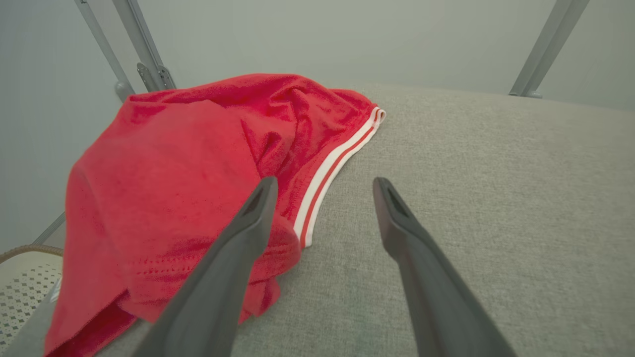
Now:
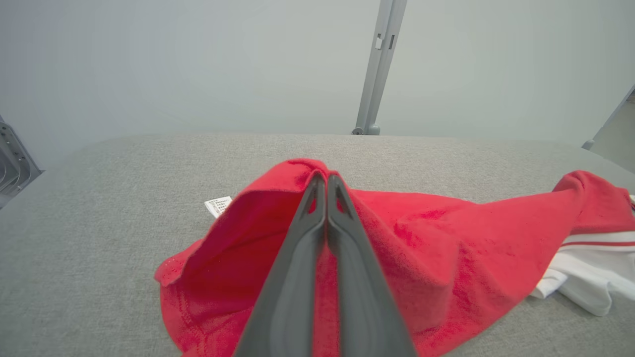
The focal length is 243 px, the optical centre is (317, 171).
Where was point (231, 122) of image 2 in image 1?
[362, 76]
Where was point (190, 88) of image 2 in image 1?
[327, 35]
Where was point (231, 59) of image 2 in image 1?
[379, 0]
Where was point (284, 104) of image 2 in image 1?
[428, 57]
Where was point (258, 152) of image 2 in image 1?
[437, 107]
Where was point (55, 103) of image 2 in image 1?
[203, 49]
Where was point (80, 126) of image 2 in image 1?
[222, 73]
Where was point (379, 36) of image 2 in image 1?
out of view
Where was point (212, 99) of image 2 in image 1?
[347, 49]
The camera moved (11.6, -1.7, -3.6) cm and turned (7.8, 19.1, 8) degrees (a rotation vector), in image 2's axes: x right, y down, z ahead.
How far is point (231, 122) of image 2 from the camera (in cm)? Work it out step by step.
Match in image 1: (362, 76)
Lens distortion: small
Corrected for the turn = (362, 76) rotated by (-7.8, -19.1, -8) degrees = (269, 113)
Parallax in x = 269 - 231 = 38 px
Pixels from centre = 269 - 317 = -48 px
Depth = (focal length × move right - pixels from centre × move ahead) / parallax = (243 × 11.6 - (-48) × (-3.6)) / 38 = (2818.8 - 172.8) / 38 = 2646 / 38 = 69.6 cm
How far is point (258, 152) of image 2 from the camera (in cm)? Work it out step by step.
Match in image 1: (437, 107)
Lens distortion: small
Corrected for the turn = (437, 107) rotated by (-7.8, -19.1, -8) degrees = (339, 137)
Parallax in x = 339 - 258 = 81 px
Pixels from centre = 339 - 317 = 22 px
Depth = (focal length × move right - pixels from centre × move ahead) / parallax = (243 × 11.6 - 22 × (-3.6)) / 81 = (2818.8 - (-79.2)) / 81 = 2898 / 81 = 35.8 cm
